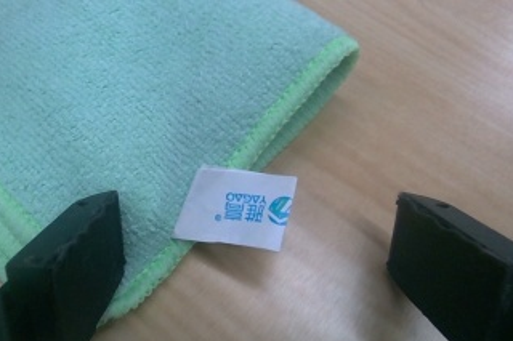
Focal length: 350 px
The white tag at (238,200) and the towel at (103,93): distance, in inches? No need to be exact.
Looks like 2 in.

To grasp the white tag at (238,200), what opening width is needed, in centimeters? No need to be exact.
About 2 cm.

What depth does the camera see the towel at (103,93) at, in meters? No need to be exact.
Close to 0.10 m.

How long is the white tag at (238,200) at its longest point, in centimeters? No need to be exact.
3 cm.

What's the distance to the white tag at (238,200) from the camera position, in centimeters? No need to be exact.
Maybe 9 cm.

